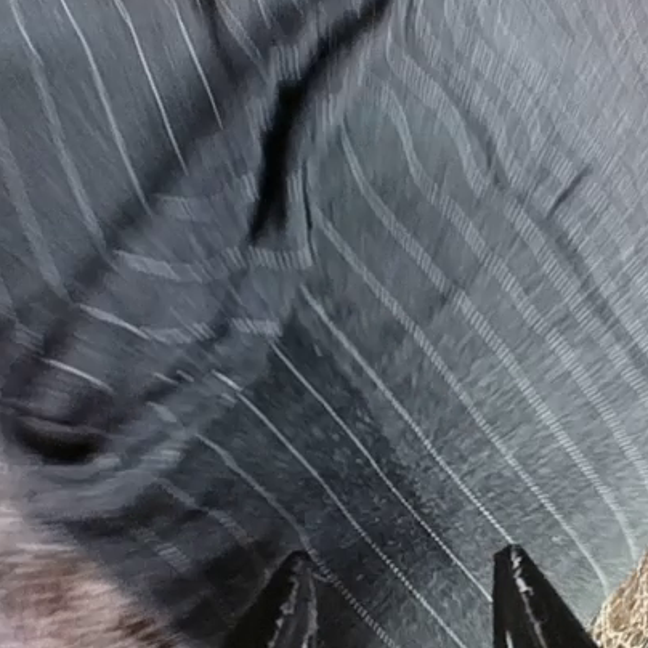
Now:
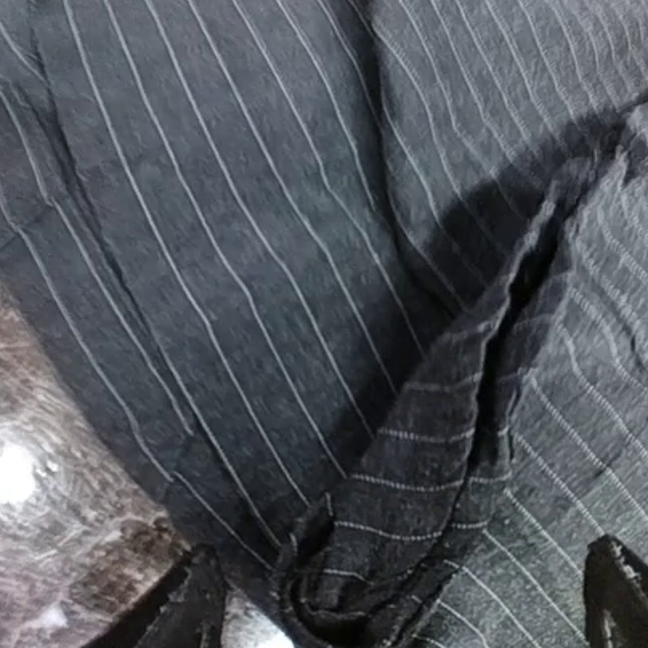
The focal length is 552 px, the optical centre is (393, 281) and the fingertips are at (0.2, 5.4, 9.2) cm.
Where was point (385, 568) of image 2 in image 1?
[129, 373]
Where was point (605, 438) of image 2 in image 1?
[454, 258]
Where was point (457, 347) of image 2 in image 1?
[251, 93]
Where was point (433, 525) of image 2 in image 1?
[201, 315]
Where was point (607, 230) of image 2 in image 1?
[456, 13]
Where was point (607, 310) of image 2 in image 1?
[453, 97]
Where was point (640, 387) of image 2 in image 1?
[501, 202]
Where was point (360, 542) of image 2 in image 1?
[97, 336]
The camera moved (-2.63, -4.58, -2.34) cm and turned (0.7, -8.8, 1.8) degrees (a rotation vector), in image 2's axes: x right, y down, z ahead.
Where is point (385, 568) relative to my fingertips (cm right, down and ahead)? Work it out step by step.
Match in image 1: (129, 373)
Lens distortion: too large to triangulate
Estimated depth ≈ 11.0 cm
Right of the camera ≈ -0.2 cm
Down from the camera ≈ 6.3 cm
Offset = (right, down, depth) - fingertips = (-0.2, 6.3, 11.0) - (0.2, 5.4, 9.2) = (-0.4, 0.9, 1.8) cm
Is that point where the fingertips would close? maybe
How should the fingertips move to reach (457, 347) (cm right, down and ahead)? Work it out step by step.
Match in image 1: (251, 93)
Lens distortion: noticeable, but triangulation still works here
Corrected for the turn = (251, 93) rotated by (-0.7, 8.8, -1.8) degrees = (334, 109)
Disparity in y = 109 - 347 = -238 px
Pixels from centre = 109 - 281 = -172 px
Depth = (focal length * move down - pixels from centre * move ahead) / disparity = (552 * (-4.58) - (-172) * (-2.34)) / (-238) = (-2528.16 - 402.48) / (-238) = -2930.64 / (-238) = 12.3 cm
Right of the camera = (x - centre x) * depth / focal length = (457 - 393) * 12.3 / 552 = 1.4 cm
Down from the camera = (y - centre y) * depth / focal length = (347 - 281) * 12.3 / 552 = 1.5 cm
Offset = (right, down, depth) - fingertips = (1.4, 1.5, 12.3) - (0.2, 5.4, 9.2) = (1.2, -3.9, 3.1) cm
Is that point where the fingertips would close? no
